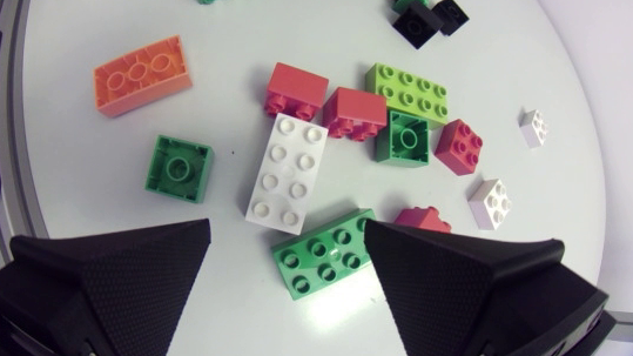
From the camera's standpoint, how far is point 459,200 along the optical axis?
198mm

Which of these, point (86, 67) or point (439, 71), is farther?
point (439, 71)

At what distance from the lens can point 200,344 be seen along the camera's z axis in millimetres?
139

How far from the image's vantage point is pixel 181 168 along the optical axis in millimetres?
138

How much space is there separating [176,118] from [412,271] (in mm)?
154

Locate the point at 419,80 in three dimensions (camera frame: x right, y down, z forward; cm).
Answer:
(7.7, -6.9, 17.6)

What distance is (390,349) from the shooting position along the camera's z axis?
0.563 feet

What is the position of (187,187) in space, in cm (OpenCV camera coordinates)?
(-7.2, 0.6, 13.8)

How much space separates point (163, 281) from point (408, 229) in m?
0.083

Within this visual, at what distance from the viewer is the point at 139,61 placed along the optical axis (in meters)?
0.130

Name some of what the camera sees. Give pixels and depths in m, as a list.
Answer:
- green brick [324,252]: 0.144 m
- white brick [288,173]: 0.145 m

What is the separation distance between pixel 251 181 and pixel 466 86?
212 mm

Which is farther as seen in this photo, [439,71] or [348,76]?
[439,71]

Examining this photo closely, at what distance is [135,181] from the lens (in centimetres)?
13.9

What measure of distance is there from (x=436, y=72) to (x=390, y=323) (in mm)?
208

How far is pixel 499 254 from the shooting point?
2.10 inches

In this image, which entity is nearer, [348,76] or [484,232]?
[348,76]

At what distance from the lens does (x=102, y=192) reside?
13.2 cm
